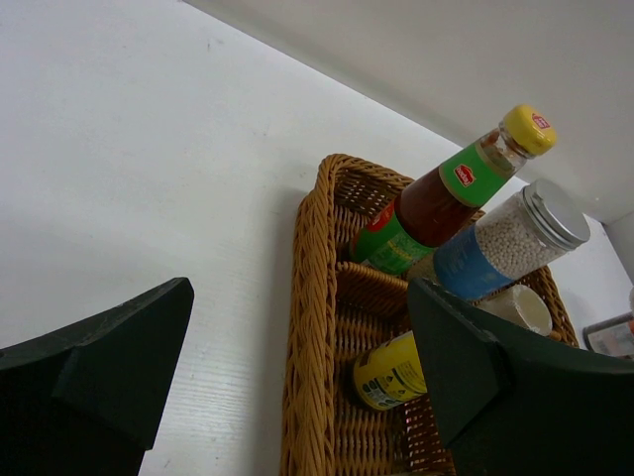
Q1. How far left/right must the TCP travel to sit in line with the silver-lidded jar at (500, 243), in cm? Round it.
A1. Right 15 cm

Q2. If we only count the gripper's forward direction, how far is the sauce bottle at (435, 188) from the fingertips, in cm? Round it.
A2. Approx. 12 cm

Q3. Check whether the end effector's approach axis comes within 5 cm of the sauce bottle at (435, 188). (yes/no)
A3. No

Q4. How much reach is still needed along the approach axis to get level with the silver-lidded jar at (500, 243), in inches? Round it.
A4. Approx. 4 in

